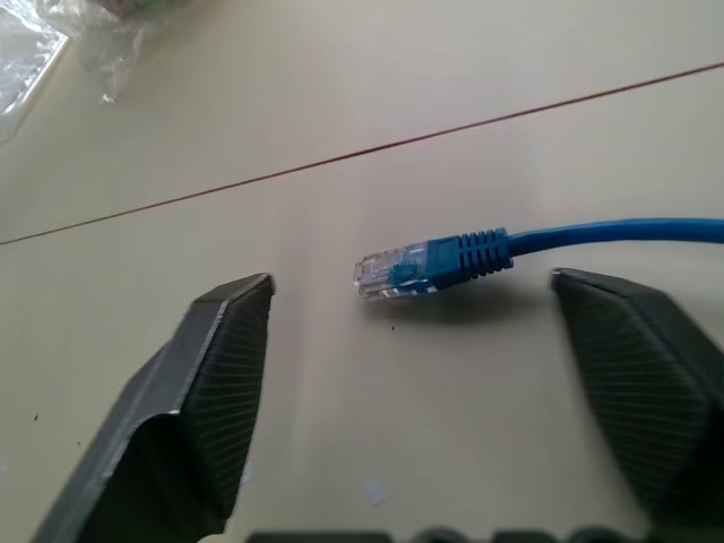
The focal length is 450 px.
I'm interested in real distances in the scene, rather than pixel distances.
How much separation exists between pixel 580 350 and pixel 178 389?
0.238 feet

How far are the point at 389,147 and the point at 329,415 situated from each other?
91 mm

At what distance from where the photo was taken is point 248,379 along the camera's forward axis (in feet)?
0.261

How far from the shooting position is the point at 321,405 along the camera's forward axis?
0.354 feet

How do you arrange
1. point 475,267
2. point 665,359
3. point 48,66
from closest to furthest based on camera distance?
point 665,359, point 475,267, point 48,66

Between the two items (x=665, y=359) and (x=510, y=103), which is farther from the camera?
(x=510, y=103)

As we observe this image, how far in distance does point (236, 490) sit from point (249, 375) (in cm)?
1.9

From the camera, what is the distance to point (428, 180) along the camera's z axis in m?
0.137

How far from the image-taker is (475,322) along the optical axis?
0.355 feet

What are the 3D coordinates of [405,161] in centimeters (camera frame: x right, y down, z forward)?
(1.6, -3.6, 14.5)

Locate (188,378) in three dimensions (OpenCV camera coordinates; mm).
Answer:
(-23, 15, 62)

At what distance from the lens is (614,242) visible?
0.342 feet

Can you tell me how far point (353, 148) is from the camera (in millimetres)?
159

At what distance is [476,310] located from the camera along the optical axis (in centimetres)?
11.0

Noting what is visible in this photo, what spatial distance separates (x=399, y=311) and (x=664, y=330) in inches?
2.42

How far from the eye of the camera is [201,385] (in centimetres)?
6.3

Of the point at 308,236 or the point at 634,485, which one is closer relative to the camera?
the point at 634,485

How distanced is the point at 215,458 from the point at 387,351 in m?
0.055

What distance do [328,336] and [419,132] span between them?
0.076 metres

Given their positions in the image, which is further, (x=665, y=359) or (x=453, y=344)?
(x=453, y=344)

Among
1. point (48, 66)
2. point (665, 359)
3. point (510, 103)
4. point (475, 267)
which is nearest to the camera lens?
point (665, 359)

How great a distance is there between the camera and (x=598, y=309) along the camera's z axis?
0.268 ft

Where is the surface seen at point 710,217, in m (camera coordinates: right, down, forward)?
(0.081, -0.012, 0.100)
